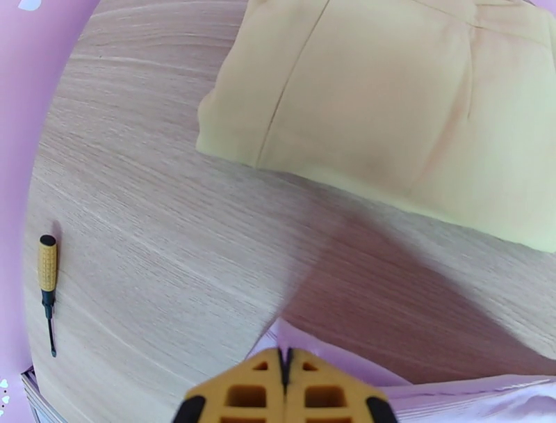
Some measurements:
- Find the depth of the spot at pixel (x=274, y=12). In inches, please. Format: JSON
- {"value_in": 5.0}
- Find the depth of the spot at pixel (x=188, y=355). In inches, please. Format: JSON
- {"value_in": 7.5}
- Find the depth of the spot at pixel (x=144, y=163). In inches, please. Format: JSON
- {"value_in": 7.4}
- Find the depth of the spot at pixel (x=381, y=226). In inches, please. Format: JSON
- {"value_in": 6.4}
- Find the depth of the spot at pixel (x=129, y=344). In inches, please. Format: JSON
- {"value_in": 7.9}
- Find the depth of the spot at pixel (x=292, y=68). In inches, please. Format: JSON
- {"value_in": 5.0}
